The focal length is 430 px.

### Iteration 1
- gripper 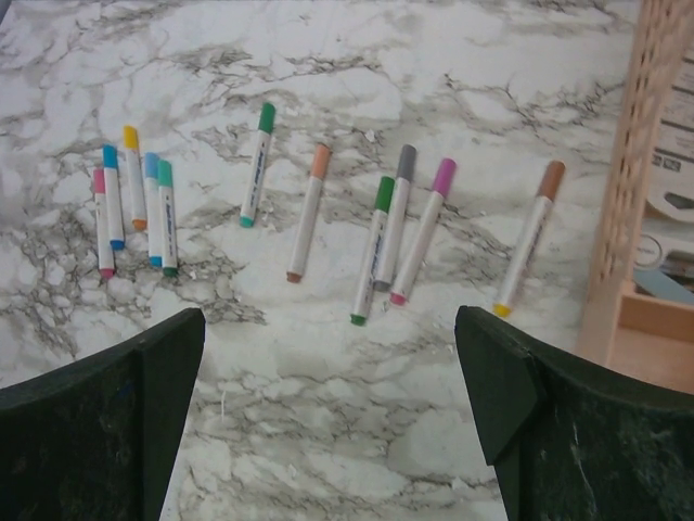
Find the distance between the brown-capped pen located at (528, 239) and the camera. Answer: 313 millimetres
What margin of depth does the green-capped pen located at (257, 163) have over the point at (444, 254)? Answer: 62 millimetres
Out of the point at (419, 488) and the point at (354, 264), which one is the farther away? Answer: the point at (354, 264)
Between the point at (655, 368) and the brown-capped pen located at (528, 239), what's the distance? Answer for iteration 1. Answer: 115 millimetres
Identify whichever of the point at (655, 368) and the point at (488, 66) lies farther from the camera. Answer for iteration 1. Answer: the point at (488, 66)

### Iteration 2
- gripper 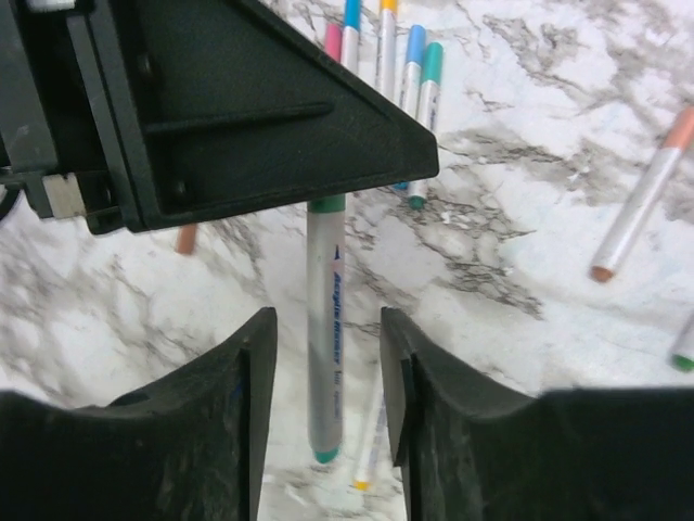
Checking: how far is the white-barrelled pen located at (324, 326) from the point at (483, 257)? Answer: 181 millimetres
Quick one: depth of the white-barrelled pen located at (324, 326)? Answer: 140 millimetres
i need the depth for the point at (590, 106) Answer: 285 millimetres
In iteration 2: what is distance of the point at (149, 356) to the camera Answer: 345 millimetres
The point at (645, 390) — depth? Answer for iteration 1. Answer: 77 millimetres

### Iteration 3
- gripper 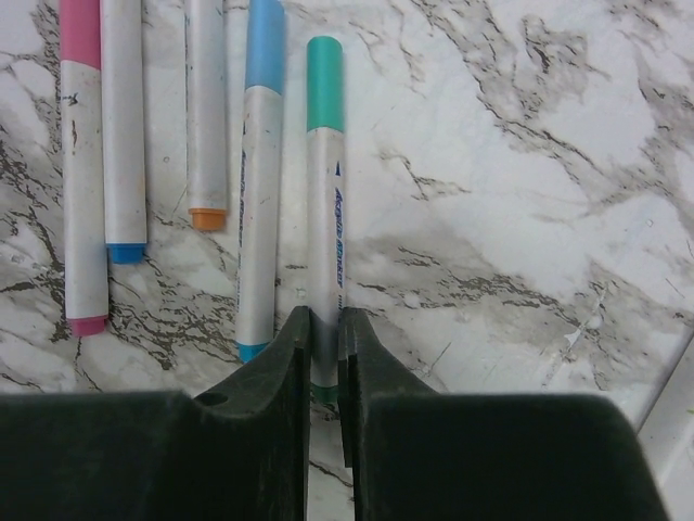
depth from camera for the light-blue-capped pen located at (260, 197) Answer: 141 millimetres
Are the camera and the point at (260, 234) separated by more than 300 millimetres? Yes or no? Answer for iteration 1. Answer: yes
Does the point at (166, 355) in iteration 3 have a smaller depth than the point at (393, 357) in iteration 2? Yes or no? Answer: no
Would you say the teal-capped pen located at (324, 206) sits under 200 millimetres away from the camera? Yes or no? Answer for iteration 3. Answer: yes
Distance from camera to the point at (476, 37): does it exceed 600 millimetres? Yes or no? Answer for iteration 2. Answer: no
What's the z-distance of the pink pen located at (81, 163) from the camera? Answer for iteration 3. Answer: 143 millimetres
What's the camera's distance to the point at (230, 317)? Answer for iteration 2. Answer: 331 millimetres
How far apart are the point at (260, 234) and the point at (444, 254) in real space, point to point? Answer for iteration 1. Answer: 163 millimetres
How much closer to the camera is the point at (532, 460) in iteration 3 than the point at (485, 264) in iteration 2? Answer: 257 millimetres
